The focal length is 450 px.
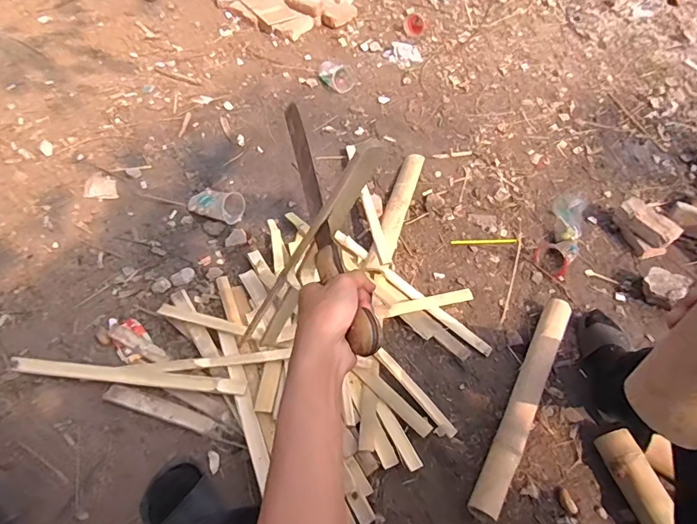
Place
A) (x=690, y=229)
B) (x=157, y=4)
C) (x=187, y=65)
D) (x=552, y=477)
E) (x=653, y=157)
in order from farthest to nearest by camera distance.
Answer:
(x=157, y=4) > (x=187, y=65) > (x=653, y=157) > (x=690, y=229) > (x=552, y=477)

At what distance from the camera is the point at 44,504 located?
905 millimetres

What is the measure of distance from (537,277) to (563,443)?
0.443 metres

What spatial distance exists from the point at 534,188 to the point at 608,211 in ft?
0.803

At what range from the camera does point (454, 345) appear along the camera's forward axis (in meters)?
1.089

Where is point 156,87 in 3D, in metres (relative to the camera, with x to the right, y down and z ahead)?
(-0.695, -0.636, 1.716)

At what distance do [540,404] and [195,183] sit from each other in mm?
1143

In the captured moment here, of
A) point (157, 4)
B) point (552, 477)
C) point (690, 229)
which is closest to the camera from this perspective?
point (552, 477)

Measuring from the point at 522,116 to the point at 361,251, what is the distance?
928 mm

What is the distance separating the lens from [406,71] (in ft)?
5.991

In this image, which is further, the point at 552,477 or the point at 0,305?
the point at 0,305

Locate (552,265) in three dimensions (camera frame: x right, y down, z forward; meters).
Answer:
(0.579, 0.010, 1.230)

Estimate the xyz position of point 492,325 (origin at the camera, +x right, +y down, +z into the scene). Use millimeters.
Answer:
(372, 162, 1130)

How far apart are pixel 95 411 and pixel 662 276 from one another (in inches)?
55.88

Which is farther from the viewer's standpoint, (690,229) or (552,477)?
(690,229)

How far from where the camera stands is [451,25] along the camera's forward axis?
207.5 centimetres

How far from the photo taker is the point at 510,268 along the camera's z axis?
48.69 inches

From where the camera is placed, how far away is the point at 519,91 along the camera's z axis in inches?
69.06

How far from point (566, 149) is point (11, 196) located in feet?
5.821

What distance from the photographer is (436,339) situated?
3.594 ft

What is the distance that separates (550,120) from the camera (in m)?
1.679

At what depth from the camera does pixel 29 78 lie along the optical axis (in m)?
1.742

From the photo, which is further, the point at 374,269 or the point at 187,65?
the point at 187,65
